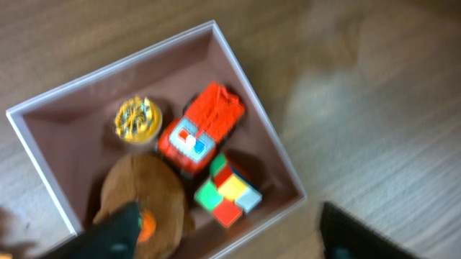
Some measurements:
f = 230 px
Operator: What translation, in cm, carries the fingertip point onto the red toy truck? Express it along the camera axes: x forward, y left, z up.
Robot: (13.5, 3.8, 2.6)
